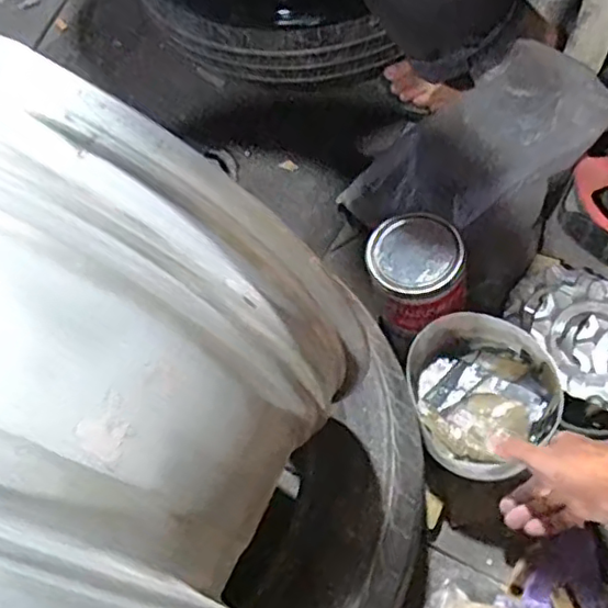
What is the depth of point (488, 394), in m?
0.670
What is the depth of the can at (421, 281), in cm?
73.5
